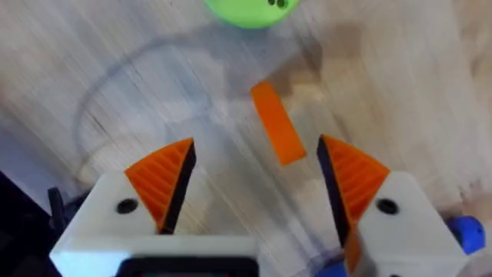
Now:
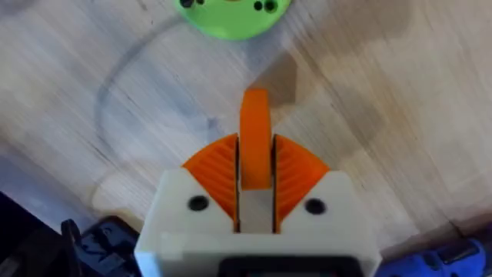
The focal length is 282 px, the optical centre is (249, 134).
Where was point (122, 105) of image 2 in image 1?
[129, 77]
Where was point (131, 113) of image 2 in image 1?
[137, 87]
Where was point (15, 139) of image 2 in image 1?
[11, 100]
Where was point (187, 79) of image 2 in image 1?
[196, 61]
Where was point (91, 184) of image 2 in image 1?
[83, 154]
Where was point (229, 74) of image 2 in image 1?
[235, 60]
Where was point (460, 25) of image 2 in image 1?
[433, 43]
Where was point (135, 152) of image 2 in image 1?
[134, 126]
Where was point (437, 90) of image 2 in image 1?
[411, 97]
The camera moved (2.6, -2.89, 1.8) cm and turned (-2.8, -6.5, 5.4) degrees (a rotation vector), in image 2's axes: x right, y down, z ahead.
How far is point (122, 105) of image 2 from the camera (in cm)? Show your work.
Same point in image 1: (129, 77)
Lens distortion: small
Corrected for the turn = (129, 77) rotated by (2.8, 6.5, -5.4) degrees = (159, 75)
Disparity in x = 159 - 122 = 37 px
Pixels from centre = 159 - 249 = -90 px
Depth = (focal length * move right - pixels from centre * move ahead) / disparity = (282 * 2.6 - (-90) * 1.8) / 37 = (733.2 - (-162)) / 37 = 895.2 / 37 = 24.2 cm
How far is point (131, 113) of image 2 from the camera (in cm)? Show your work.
Same point in image 1: (137, 87)
Lens distortion: small
Corrected for the turn = (137, 87) rotated by (2.8, 6.5, -5.4) degrees = (167, 84)
Disparity in x = 167 - 131 = 36 px
Pixels from centre = 167 - 249 = -82 px
Depth = (focal length * move right - pixels from centre * move ahead) / disparity = (282 * 2.6 - (-82) * 1.8) / 36 = (733.2 - (-147.6)) / 36 = 880.8 / 36 = 24.5 cm
